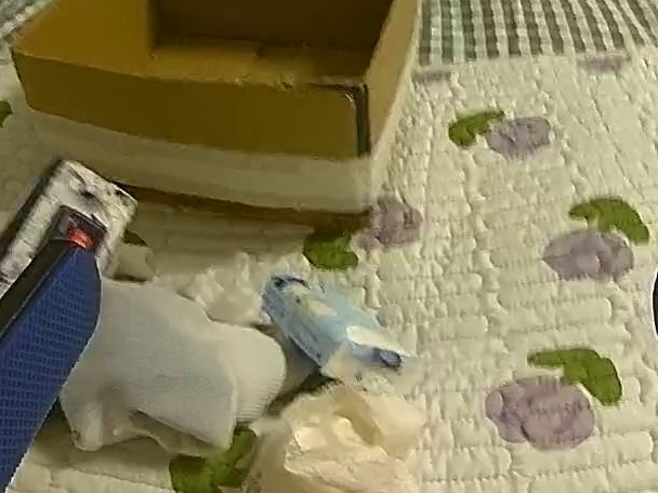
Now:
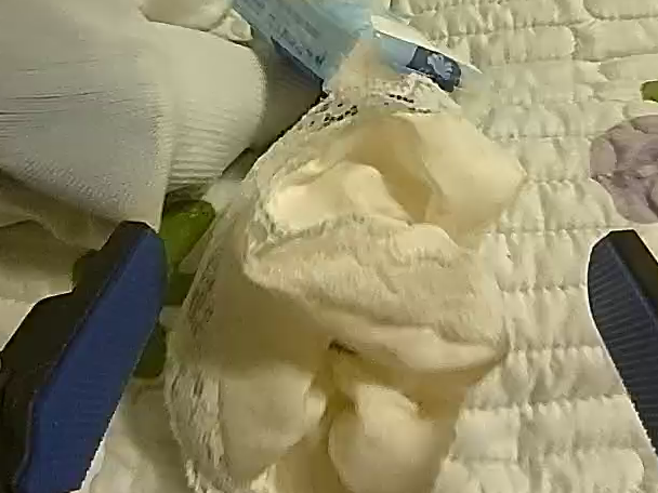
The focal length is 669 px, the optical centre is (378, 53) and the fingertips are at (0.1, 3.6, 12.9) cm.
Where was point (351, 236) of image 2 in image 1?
[334, 452]
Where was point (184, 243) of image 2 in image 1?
[238, 452]
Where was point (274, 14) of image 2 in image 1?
[290, 322]
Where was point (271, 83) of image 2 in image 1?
[288, 361]
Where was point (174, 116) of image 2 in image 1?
[237, 385]
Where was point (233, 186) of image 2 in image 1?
[269, 422]
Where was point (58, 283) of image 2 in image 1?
[161, 473]
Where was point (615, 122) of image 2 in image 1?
[505, 381]
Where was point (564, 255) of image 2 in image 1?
[464, 461]
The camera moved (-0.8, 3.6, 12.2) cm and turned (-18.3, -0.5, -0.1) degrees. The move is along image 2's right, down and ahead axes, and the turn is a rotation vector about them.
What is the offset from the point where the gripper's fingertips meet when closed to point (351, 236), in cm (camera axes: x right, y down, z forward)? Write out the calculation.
Same point in image 1: (334, 452)
Lens distortion: too large to triangulate
Estimated depth ≈ 10.6 cm
Right of the camera = (x - centre x) * depth / focal length = (351 - 378) * 10.6 / 669 = -0.4 cm
Down from the camera = (y - centre y) * depth / focal length = (236 - 53) * 10.6 / 669 = 2.9 cm
Offset = (right, down, depth) - fingertips = (-0.4, 2.9, 10.6) - (0.1, 3.6, 12.9) = (-0.5, -0.7, -2.3) cm
Between the fingers? maybe
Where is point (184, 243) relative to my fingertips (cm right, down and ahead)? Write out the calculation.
Same point in image 1: (238, 452)
Lens distortion: too large to triangulate
Estimated depth ≈ 15.1 cm
Right of the camera ≈ -4.6 cm
Down from the camera ≈ 4.6 cm
Offset = (right, down, depth) - fingertips = (-4.6, 4.6, 15.1) - (0.1, 3.6, 12.9) = (-4.7, 1.0, 2.2) cm
Between the fingers? no
